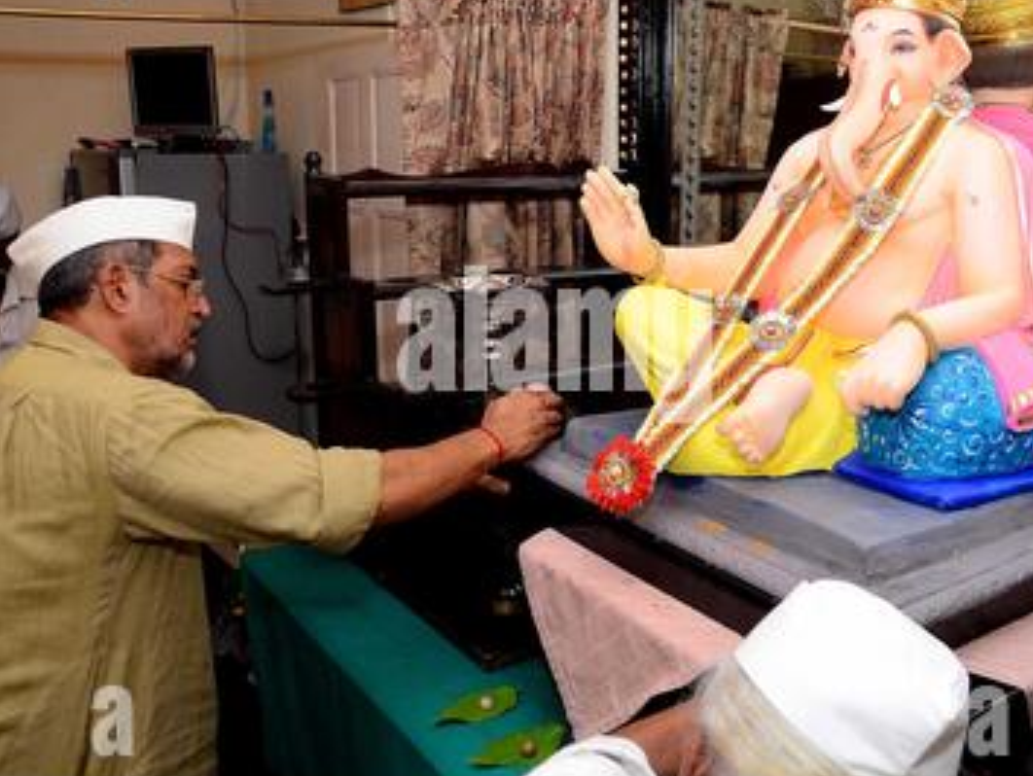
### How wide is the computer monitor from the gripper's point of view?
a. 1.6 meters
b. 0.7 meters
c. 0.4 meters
c. 0.4 meters

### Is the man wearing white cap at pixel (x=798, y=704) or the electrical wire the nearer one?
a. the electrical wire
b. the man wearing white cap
b. the man wearing white cap

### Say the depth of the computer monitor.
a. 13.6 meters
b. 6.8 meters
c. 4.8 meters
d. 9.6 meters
c. 4.8 meters

